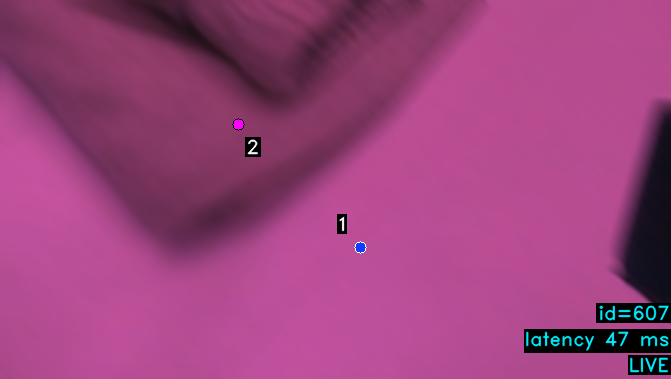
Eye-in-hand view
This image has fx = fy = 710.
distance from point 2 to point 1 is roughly 0.053m
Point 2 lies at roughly 0.199m from the camera.
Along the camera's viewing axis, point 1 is 0.215m out.
